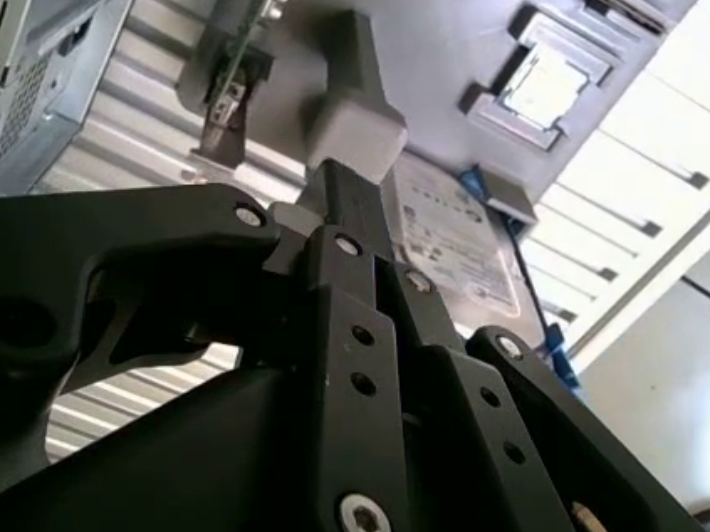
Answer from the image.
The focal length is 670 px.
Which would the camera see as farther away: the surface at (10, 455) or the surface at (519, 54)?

the surface at (519, 54)

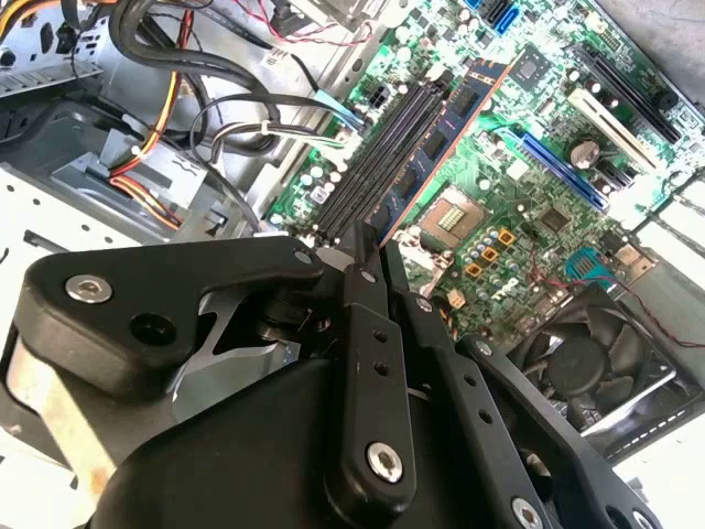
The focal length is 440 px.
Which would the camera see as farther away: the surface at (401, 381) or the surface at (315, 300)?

the surface at (315, 300)

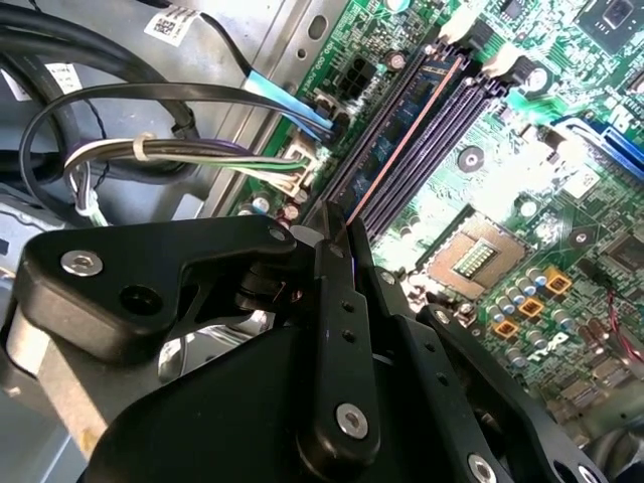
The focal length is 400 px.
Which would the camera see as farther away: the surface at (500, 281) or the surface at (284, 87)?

the surface at (500, 281)

